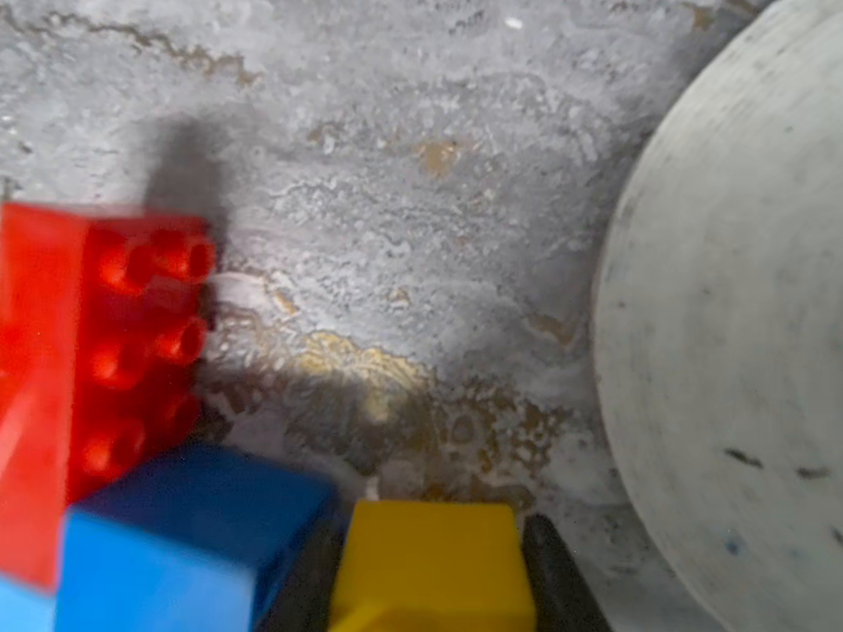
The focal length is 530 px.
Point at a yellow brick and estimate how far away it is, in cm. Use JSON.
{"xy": [433, 604], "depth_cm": 7.8}
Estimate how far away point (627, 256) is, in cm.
9.1
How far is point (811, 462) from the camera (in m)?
0.09
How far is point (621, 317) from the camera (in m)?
0.09
